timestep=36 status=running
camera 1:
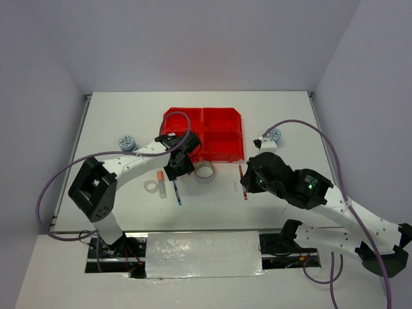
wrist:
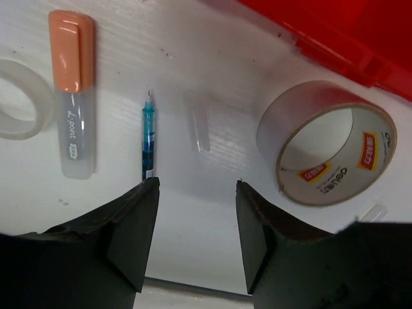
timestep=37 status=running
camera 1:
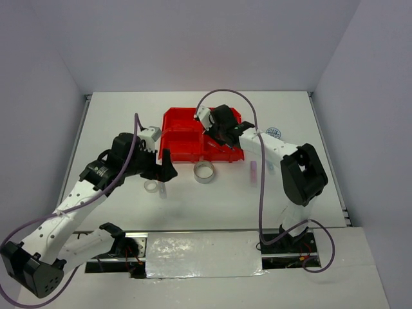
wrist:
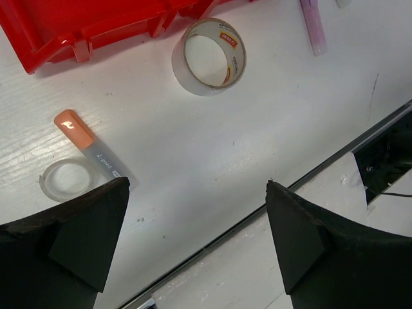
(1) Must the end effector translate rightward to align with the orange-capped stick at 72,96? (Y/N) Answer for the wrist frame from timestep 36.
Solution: N
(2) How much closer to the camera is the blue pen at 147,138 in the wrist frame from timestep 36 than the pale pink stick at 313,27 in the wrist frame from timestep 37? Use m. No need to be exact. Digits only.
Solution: 0.20
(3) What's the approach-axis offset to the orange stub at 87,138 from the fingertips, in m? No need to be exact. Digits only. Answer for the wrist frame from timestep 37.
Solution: 0.11
